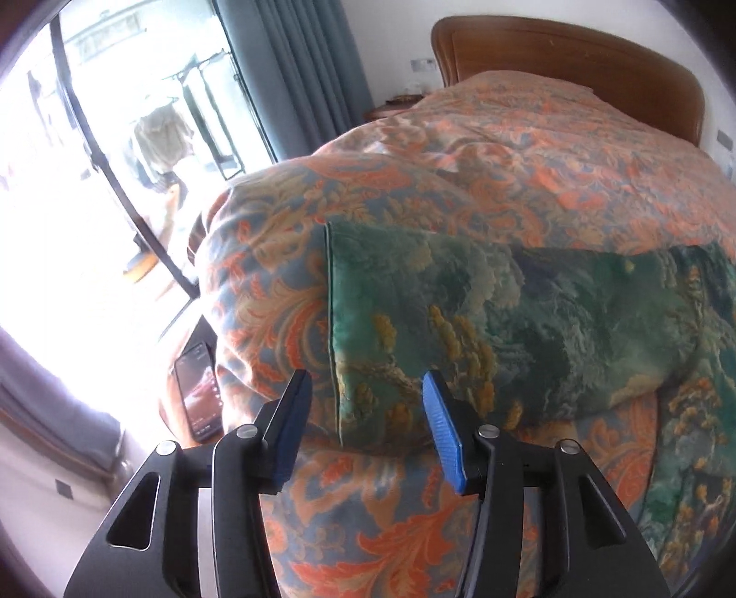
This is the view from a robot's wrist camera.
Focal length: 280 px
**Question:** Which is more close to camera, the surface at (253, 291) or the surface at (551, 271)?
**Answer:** The surface at (253, 291)

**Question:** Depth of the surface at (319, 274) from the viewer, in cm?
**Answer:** 16.7 cm

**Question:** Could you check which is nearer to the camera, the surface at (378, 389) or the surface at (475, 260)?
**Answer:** The surface at (378, 389)

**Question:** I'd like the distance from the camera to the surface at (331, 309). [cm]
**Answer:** 15.2 cm

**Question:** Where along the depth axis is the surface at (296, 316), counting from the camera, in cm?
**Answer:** 16.0 cm

